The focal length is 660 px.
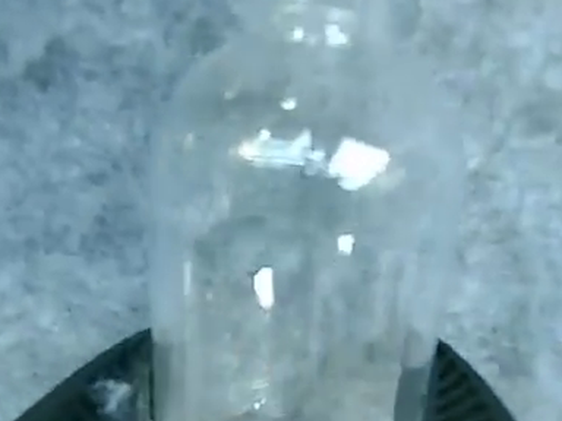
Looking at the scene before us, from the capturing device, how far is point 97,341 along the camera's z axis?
12.3 centimetres

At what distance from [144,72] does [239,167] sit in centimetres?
2.1

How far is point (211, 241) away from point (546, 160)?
0.056m

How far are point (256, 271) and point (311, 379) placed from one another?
0.073 ft

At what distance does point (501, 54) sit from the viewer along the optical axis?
10.5 cm

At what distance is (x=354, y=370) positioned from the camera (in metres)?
0.115

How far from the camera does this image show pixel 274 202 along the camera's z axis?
0.105 meters

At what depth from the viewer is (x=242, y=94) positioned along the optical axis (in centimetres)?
10.0

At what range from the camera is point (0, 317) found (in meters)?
0.120

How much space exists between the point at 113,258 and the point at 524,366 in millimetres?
79

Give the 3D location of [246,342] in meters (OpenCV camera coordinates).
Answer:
(-0.006, 0.023, 0.113)

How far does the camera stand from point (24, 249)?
4.52 inches

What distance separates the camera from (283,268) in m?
0.109

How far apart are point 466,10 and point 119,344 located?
7.7cm

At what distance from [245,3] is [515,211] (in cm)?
5.7

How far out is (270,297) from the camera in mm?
111

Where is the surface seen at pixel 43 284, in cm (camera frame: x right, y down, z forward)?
(-4.3, 1.4, 11.8)

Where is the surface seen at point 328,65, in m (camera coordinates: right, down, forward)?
(0.007, -0.021, 0.099)
